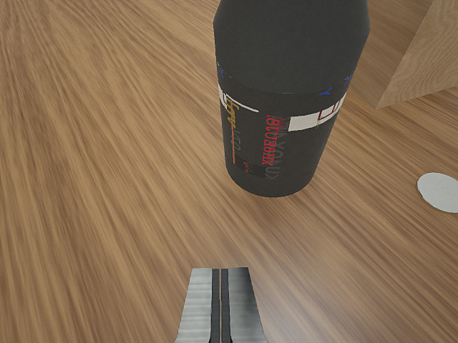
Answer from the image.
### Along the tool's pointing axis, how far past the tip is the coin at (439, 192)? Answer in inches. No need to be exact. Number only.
1

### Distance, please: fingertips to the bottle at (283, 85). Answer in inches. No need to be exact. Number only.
3

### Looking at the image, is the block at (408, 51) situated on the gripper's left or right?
right

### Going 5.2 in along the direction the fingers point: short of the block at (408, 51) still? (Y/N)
N

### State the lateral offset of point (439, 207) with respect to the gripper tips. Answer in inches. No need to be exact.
4 to the right

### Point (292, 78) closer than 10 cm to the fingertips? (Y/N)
Y

